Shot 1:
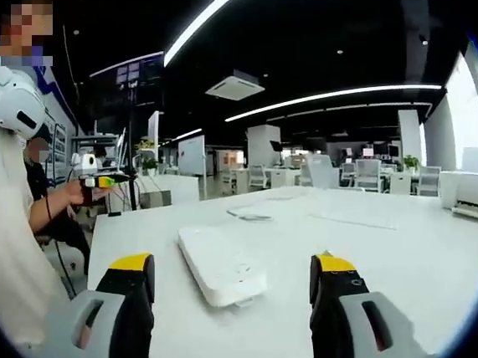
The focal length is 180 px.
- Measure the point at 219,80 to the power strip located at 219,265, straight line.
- ~348.6 cm
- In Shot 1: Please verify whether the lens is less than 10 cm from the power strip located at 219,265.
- No
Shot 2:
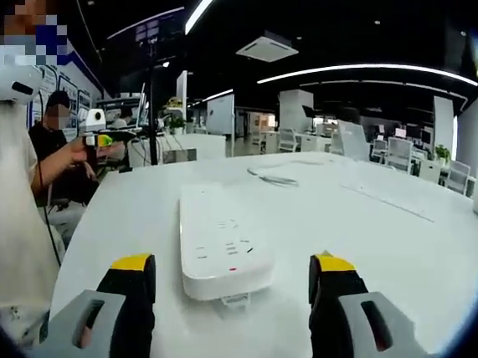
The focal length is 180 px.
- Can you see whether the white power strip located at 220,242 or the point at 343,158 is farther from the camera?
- The point at 343,158
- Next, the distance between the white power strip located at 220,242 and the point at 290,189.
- ~28.0 cm
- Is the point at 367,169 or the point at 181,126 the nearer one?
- The point at 367,169
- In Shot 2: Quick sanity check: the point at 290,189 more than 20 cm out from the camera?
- Yes
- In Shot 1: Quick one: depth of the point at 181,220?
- ~49.6 cm
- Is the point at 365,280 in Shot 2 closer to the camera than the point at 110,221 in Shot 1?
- Yes
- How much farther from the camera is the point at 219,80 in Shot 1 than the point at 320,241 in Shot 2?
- 282.1 cm
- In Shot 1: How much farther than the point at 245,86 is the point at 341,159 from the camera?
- ~182.1 cm
